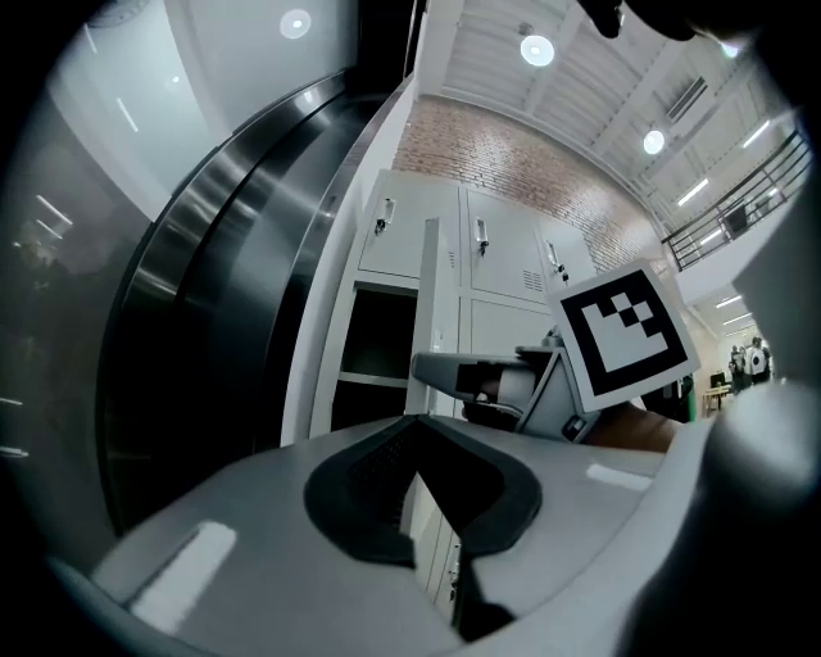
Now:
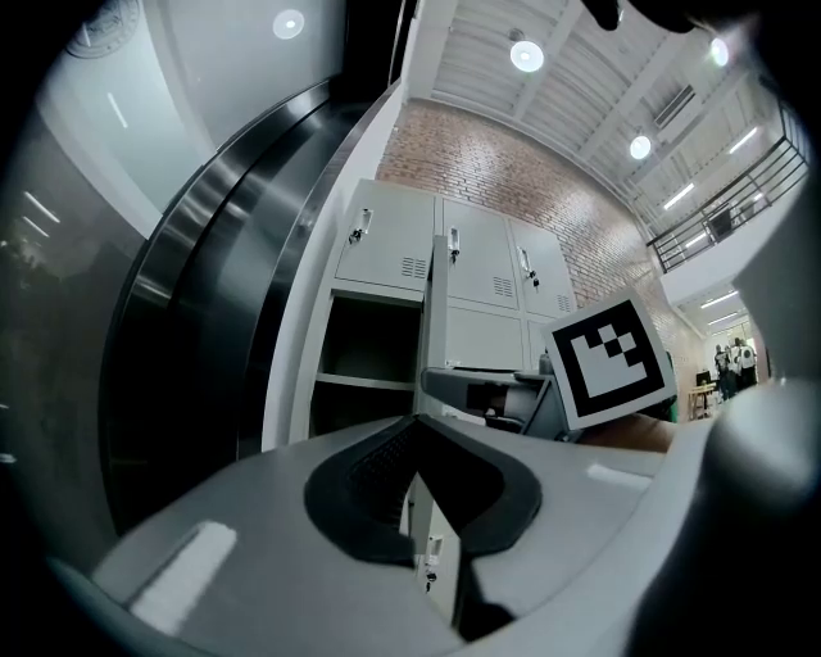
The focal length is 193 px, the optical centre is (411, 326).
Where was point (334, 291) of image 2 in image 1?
[357, 284]
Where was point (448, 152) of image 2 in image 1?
[462, 146]
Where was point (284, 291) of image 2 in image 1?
[305, 284]
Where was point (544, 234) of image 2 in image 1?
[568, 227]
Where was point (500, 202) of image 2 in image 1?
[518, 196]
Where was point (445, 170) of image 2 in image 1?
[461, 164]
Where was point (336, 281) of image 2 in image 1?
[360, 273]
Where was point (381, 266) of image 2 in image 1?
[407, 257]
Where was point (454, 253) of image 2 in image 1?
[483, 245]
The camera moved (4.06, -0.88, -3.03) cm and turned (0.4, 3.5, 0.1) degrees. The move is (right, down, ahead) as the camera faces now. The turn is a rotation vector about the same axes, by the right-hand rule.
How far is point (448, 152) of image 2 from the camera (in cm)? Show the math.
Same point in image 1: (462, 146)
Lens distortion: too large to triangulate
Estimated depth ~ 150.1 cm
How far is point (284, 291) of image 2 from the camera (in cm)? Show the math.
Same point in image 1: (305, 284)
Lens distortion: too large to triangulate
Estimated depth ~ 31.8 cm
